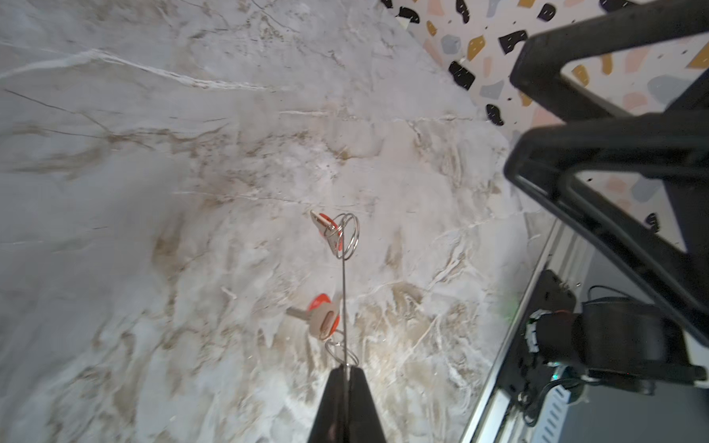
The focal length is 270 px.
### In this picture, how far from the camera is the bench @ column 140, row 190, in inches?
Maybe 10.8 in.

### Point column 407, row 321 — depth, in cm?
Point column 407, row 321 sits about 33.1 cm away.

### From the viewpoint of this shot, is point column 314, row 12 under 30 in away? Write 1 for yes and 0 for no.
1

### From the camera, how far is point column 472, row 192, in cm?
Close to 43.0 cm.

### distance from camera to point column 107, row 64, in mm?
It's roughly 299 mm from the lens.

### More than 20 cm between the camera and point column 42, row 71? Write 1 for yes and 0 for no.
1

